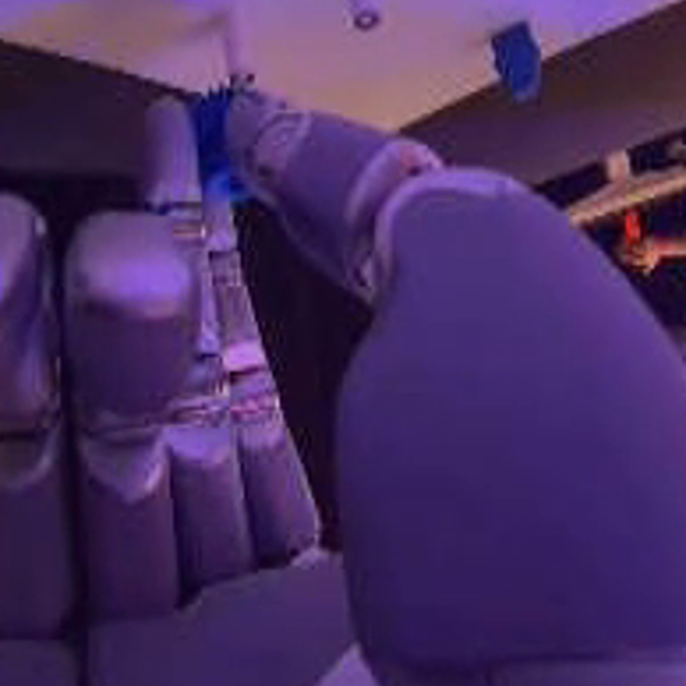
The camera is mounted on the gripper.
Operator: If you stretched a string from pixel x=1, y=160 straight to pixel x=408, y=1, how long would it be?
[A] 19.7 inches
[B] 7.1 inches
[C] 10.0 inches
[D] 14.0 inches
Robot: B
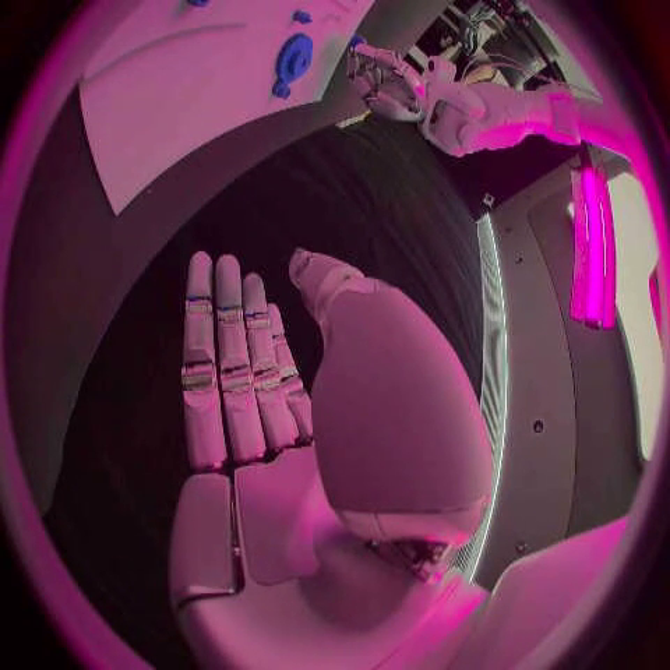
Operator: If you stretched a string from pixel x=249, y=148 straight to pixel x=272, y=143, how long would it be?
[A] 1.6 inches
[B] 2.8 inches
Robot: B
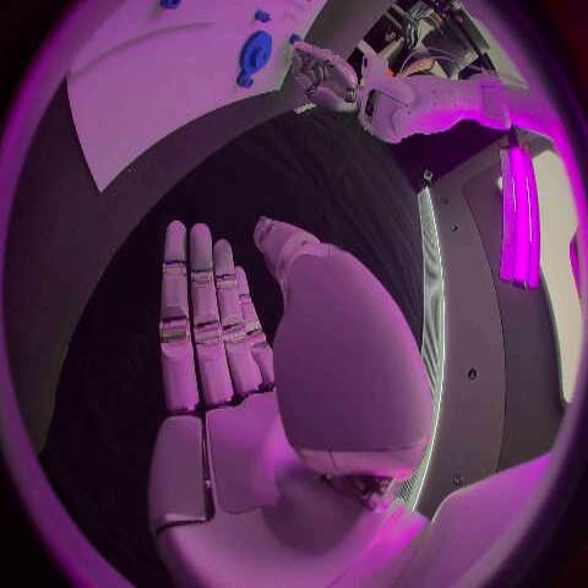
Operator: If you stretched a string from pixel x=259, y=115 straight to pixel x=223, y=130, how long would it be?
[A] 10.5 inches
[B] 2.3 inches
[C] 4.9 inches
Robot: C
